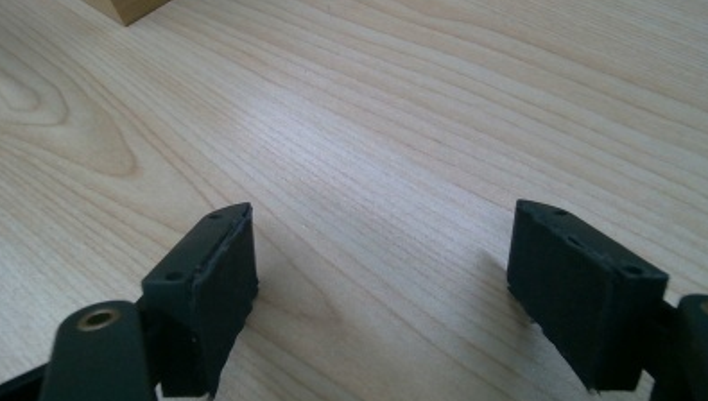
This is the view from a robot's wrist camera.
What's the range from the camera to the spot at (678,167)? Answer: 4.9 inches
How much is the distance from the spot at (590,160) to the spot at (241,49)? Answer: 5.1 inches
how much farther is the spot at (226,65) compared to the spot at (590,160) Answer: 0.8 inches
What's the spatial distance between the spot at (226,65) and the spot at (678,167)? Answer: 6.2 inches
Find the distance between the spot at (119,2) and the camera. Answer: 5.8 inches
Does the spot at (135,42) appear deeper in the image than the spot at (671,237)? Return a boolean. Answer: True
what is distance of the spot at (241,49) to the camera Answer: 5.9 inches
